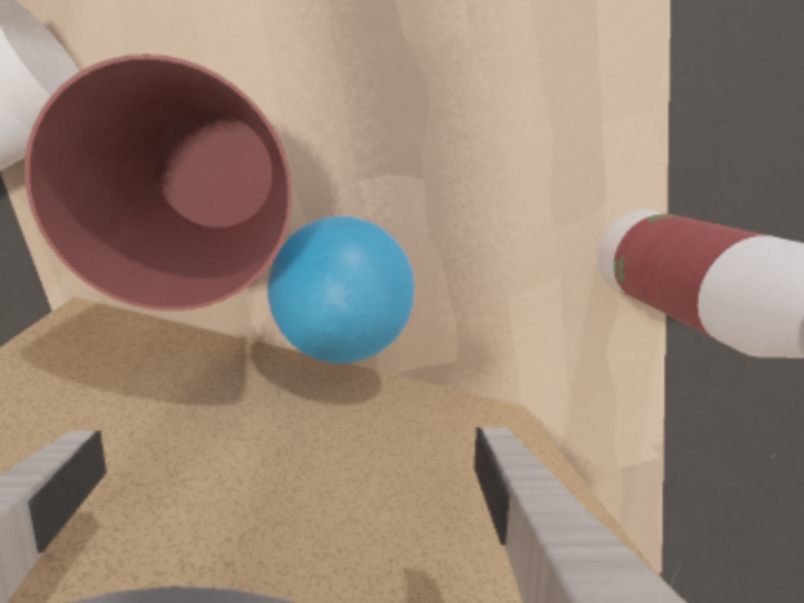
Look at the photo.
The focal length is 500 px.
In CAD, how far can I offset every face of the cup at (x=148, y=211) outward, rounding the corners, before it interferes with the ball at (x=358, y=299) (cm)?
1.0 centimetres

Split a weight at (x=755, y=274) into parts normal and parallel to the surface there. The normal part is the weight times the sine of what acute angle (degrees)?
23 deg

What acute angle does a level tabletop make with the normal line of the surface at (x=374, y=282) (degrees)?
60 deg

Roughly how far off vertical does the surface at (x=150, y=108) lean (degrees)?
8 deg

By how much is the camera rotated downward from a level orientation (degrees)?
68 deg

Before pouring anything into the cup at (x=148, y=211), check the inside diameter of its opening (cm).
7.4 centimetres

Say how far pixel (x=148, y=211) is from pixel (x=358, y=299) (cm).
10.2 centimetres

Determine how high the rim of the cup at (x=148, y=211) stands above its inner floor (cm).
8.8 centimetres

